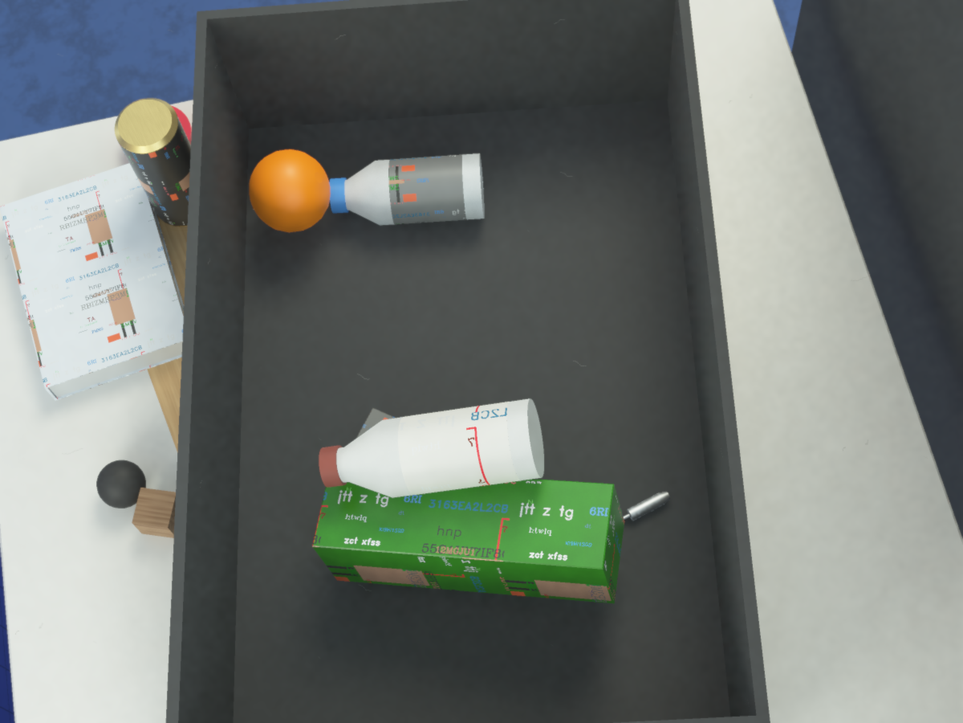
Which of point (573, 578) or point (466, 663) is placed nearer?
point (573, 578)

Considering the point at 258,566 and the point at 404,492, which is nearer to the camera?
the point at 404,492

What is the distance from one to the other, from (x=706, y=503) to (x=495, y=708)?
0.235 metres

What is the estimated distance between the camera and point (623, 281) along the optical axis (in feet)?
4.313

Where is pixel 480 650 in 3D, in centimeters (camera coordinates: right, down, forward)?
(-0.1, 22.6, 119.6)

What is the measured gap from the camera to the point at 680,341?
4.228 ft

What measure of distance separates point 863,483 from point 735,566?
0.215 m

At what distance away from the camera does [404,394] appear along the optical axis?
1287mm

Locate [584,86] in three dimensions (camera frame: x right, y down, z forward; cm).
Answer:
(9.2, -24.4, 135.9)

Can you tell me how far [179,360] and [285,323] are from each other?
0.316ft

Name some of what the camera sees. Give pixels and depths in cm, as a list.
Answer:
- bottle [413, 190]: 130.4 cm
- ball [120, 484]: 123.4 cm

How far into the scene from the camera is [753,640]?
1.018 metres

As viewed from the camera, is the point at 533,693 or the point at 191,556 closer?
the point at 191,556

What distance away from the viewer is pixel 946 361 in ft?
4.279

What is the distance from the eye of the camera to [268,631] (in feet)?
3.981

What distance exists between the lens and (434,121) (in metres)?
1.391

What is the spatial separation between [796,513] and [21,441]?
649 millimetres

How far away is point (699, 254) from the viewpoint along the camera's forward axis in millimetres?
1183
